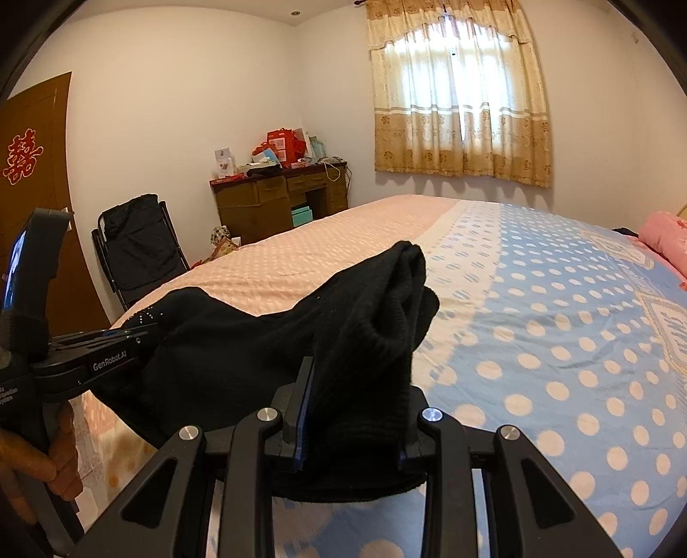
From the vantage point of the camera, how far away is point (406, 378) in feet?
0.257

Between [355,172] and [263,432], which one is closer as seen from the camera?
[263,432]

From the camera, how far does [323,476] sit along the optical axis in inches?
3.14

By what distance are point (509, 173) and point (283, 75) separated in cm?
237.2

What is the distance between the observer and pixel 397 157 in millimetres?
2049

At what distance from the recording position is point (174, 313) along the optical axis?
19.7 centimetres

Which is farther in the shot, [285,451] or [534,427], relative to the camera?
[534,427]

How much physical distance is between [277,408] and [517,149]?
2232 millimetres

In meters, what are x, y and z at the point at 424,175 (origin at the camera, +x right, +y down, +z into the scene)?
(0.683, -1.042, 2.060)

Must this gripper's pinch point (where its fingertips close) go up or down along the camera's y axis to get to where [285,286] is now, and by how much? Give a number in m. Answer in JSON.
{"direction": "up", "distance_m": 0.050}

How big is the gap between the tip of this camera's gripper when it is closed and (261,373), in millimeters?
65

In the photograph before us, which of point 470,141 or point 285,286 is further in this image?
point 470,141

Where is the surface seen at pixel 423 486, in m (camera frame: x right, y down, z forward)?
(0.059, 0.145, 0.155)

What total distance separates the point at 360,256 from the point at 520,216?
2.764 ft

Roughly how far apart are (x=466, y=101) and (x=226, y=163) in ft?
6.408

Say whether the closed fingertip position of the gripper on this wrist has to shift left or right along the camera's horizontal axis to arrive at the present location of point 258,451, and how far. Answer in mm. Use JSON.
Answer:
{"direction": "left", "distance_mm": 24}

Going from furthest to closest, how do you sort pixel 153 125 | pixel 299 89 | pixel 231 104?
pixel 299 89 → pixel 231 104 → pixel 153 125

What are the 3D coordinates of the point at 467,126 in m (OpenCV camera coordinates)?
(0.956, -1.325, 1.606)

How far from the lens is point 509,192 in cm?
171.4

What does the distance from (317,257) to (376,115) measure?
2.090 metres

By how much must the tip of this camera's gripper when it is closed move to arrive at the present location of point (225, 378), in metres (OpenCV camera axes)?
(-0.081, 0.019, 0.027)

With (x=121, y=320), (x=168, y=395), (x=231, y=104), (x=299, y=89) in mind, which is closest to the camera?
(x=168, y=395)

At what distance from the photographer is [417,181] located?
211.6cm

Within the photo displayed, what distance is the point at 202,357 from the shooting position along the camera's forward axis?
0.167m

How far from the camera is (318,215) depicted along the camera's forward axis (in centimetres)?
237.0

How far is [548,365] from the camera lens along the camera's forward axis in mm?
235

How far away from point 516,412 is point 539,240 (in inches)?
26.42
